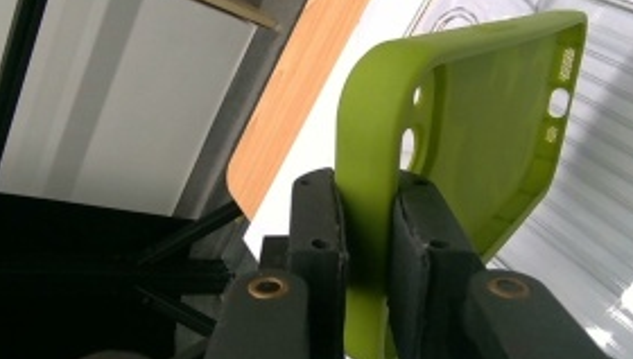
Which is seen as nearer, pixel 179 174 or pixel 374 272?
pixel 374 272

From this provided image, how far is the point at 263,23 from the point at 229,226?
615mm

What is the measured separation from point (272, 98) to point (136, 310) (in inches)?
41.47

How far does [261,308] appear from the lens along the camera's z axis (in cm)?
6.8

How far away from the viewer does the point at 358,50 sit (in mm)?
357

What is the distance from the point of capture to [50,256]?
117.4 centimetres

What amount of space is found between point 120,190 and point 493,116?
58.60 inches

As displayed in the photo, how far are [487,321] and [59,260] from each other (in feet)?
4.250

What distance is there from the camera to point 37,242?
1.153m

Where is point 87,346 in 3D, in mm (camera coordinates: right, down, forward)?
(-588, 428, 1241)

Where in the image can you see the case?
[462, 125]

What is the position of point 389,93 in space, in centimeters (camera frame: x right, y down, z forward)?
(1.3, -1.6, 9.1)

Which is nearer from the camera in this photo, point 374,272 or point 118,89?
point 374,272

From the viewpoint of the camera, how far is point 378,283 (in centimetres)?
10.4

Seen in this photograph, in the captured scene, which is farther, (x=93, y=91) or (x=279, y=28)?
(x=279, y=28)

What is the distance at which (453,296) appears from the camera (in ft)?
0.256

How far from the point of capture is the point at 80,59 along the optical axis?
122.4 centimetres

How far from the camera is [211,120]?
1.540 metres
